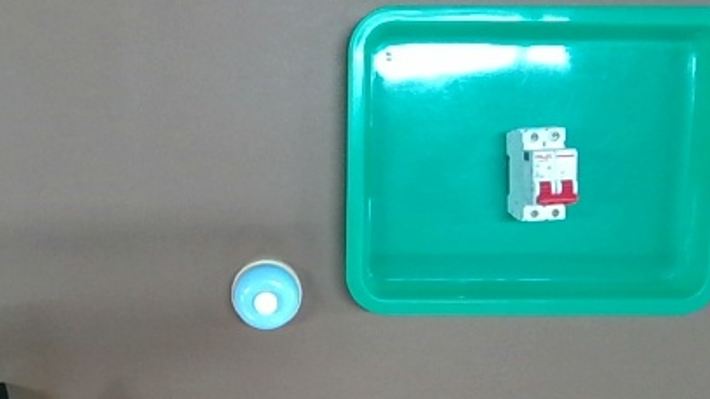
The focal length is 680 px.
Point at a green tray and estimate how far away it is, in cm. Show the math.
Pixel: (643, 81)
Endpoints: (545, 7), (545, 312)
Apparent size = 312 - 7 = 305 px
Physical size ≈ 25.9 cm
Depth = focal length * physical size / apparent size = 680 * 25.9 / 305 = 57.7 cm
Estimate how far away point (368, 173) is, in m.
0.600
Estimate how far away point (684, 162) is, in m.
0.597
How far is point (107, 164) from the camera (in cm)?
60.5
